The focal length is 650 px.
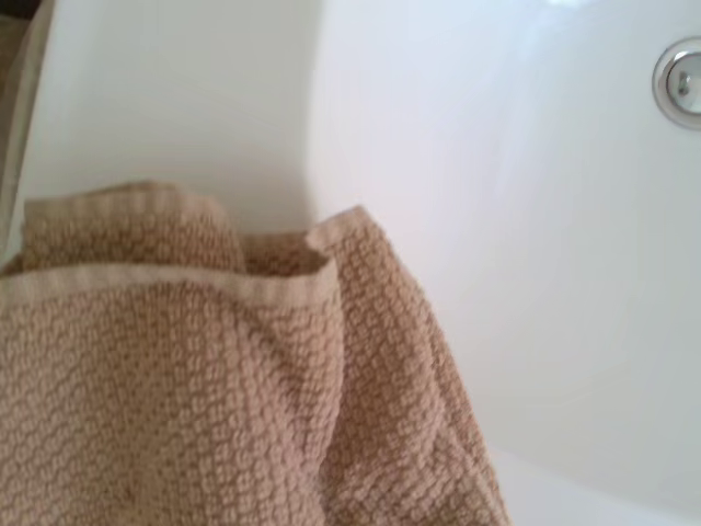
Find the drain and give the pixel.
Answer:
(684, 78)

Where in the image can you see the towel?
(198, 384)

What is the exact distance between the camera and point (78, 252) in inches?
8.21

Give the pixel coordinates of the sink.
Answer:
[525,218]

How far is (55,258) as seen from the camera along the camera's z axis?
8.20 inches

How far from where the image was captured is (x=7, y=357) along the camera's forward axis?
8.01 inches

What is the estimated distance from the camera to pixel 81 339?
0.672 ft
